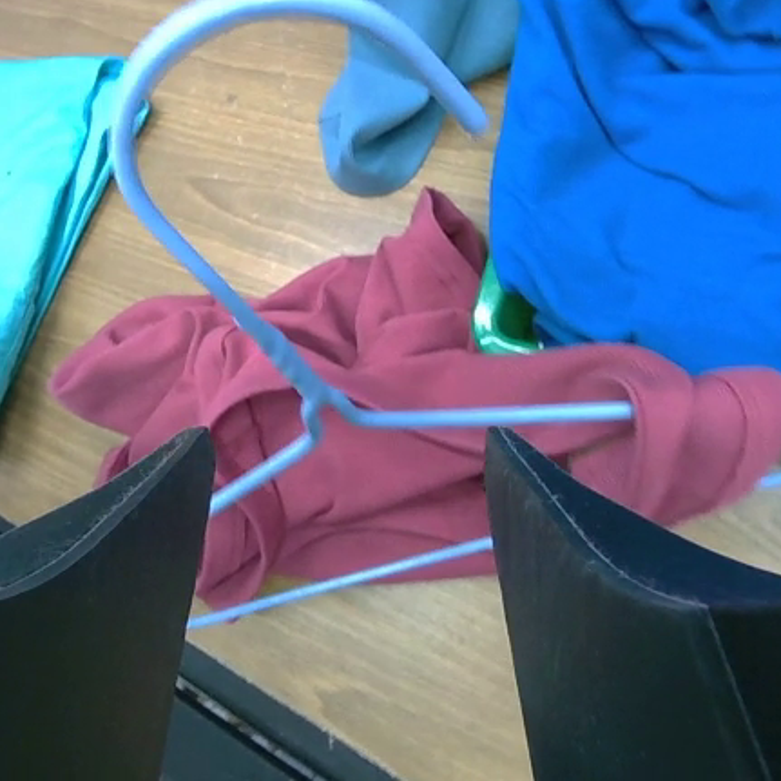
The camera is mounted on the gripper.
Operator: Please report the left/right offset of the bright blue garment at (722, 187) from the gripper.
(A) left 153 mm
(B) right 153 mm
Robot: (B) right 153 mm
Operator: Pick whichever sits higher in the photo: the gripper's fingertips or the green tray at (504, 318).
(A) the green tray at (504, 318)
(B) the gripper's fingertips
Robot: (A) the green tray at (504, 318)
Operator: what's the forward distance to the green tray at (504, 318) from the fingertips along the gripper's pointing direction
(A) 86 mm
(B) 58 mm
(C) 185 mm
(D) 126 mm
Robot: (D) 126 mm
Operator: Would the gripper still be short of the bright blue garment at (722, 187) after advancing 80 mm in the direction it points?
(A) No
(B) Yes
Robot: (B) Yes
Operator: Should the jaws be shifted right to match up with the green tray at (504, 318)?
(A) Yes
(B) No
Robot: (A) Yes
